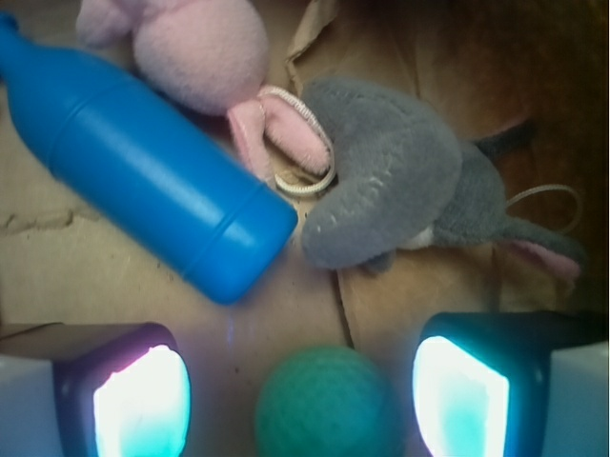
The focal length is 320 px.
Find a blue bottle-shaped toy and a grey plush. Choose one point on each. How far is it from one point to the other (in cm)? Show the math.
Blue bottle-shaped toy: pixel (142, 162), depth ≈ 6.8 cm
Grey plush: pixel (399, 190), depth ≈ 6.8 cm
Difference in the image plane ≈ 5.7 cm
Depth difference = 6.8 − 6.8 = 0.0 cm
Straight-line distance = √(difference in the image plane² + depth difference²) = √(5.7² + 0.0²) = 5.7 cm
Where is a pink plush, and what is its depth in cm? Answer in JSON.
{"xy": [199, 48], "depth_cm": 7.2}
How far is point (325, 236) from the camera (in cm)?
6.9
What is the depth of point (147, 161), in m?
0.069
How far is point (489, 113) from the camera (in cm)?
10.6
